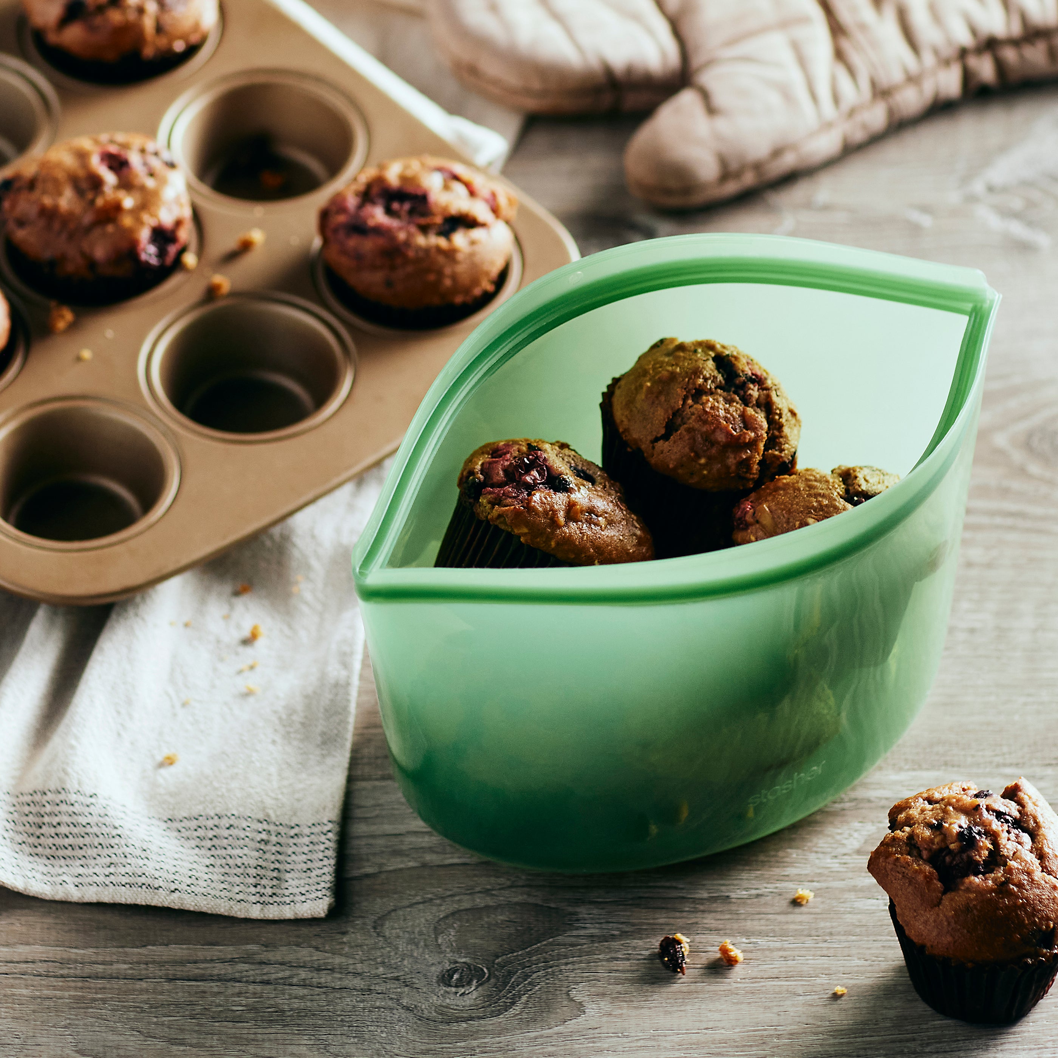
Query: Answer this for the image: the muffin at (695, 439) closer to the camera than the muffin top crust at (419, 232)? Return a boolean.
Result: True
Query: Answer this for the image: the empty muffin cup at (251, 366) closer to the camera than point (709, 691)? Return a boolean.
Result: False
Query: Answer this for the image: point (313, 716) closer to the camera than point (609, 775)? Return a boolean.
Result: False
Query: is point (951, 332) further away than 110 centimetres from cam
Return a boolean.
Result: False
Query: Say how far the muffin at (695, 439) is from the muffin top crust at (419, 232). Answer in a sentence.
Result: I'd say 17.4 centimetres.
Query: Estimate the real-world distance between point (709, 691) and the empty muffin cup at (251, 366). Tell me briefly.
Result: ~27.8 centimetres
